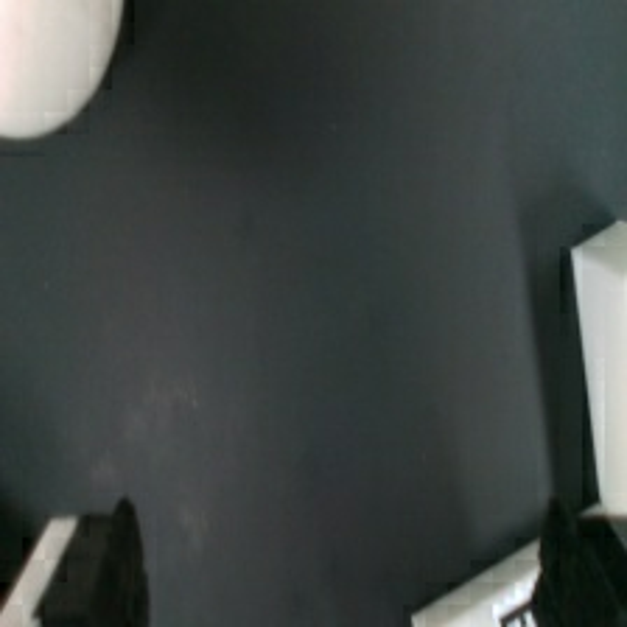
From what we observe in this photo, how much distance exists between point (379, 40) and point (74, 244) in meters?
0.119

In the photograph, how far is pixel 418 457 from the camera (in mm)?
182

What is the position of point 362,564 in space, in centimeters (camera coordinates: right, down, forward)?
(1.9, 6.1, 18.7)

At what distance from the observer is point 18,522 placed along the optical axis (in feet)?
0.572

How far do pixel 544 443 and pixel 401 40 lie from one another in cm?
11.1

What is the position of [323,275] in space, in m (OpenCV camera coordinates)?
(0.002, -0.007, 0.170)

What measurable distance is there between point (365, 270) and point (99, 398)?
10.6 cm

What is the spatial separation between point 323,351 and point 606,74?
123mm

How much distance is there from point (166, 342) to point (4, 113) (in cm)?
6.8

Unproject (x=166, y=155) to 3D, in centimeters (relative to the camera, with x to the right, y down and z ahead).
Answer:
(-5.5, -3.1, 16.0)

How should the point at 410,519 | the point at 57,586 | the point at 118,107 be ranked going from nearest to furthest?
the point at 57,586
the point at 118,107
the point at 410,519

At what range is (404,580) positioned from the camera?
189mm

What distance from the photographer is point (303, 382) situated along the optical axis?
175 millimetres

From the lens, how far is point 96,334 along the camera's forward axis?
16.7 cm

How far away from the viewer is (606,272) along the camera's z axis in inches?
6.18

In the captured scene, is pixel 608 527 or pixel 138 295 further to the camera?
pixel 138 295

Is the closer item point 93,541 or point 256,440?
point 93,541

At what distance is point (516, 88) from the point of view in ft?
0.544

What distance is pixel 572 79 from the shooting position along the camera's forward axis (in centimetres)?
16.7

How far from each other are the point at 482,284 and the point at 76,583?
151mm

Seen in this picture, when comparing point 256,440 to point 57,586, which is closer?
point 57,586

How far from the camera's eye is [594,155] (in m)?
0.171

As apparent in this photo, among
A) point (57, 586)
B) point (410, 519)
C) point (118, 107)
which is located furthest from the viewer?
point (410, 519)
